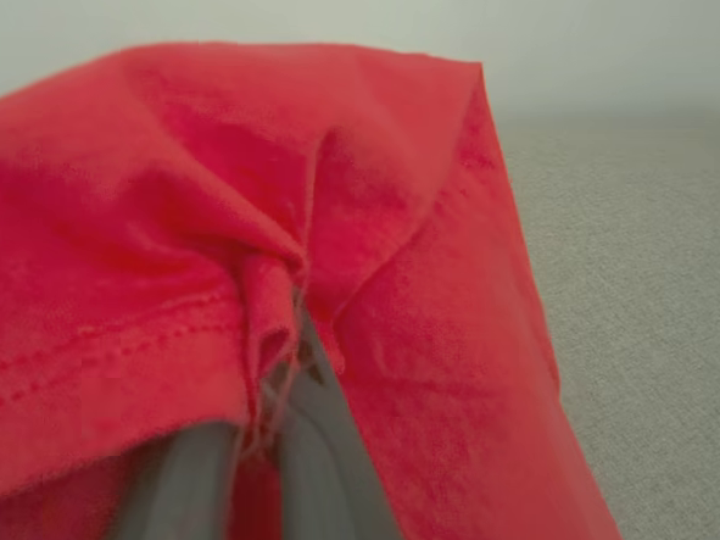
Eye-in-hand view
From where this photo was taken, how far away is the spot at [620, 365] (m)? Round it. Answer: 0.25
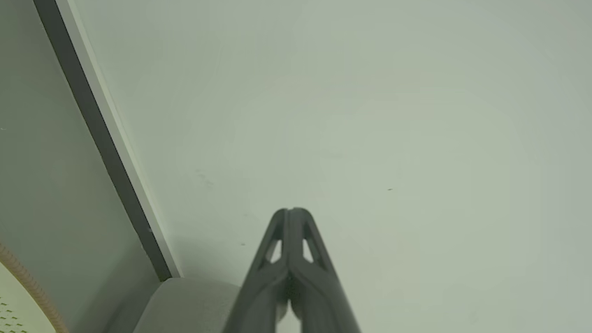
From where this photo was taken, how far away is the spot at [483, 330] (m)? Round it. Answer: 0.77
